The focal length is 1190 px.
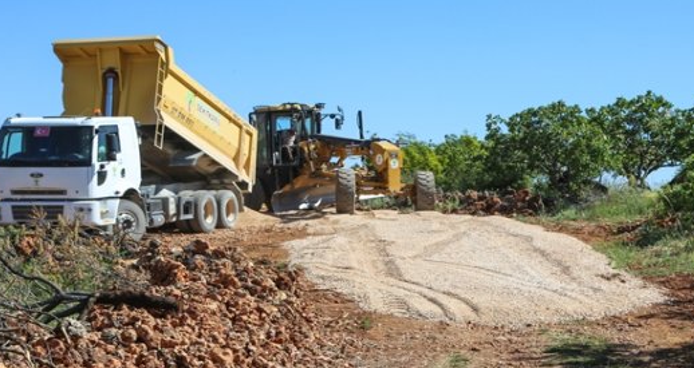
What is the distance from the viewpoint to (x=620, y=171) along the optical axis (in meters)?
31.4

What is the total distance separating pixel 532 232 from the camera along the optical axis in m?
22.9

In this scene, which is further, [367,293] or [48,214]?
[48,214]

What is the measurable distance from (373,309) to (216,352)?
16.4 feet

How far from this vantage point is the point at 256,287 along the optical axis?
13400 millimetres

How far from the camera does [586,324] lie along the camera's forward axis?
1404 cm

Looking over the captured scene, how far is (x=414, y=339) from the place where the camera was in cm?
1311

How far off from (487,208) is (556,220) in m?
2.92

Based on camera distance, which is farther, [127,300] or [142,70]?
[142,70]

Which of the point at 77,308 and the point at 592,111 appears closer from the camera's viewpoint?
the point at 77,308

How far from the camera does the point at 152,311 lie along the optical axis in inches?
430

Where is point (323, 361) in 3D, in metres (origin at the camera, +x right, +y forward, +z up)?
(-0.22, 11.43, -1.71)

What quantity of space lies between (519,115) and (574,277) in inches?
571

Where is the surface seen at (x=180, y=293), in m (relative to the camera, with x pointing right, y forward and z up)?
(-1.63, 11.73, -1.07)

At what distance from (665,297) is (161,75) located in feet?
35.5

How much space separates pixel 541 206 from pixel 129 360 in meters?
21.4

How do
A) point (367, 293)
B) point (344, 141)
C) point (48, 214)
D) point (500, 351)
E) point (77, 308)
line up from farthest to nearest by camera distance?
point (344, 141) → point (48, 214) → point (367, 293) → point (500, 351) → point (77, 308)

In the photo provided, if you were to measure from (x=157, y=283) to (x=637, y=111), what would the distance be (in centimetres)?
2207

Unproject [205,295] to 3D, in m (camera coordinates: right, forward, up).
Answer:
(-1.42, 12.08, -1.12)

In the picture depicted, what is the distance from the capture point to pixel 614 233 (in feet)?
78.4

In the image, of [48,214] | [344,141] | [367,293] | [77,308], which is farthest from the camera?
[344,141]

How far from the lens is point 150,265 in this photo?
45.1ft

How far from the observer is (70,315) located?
33.7 ft
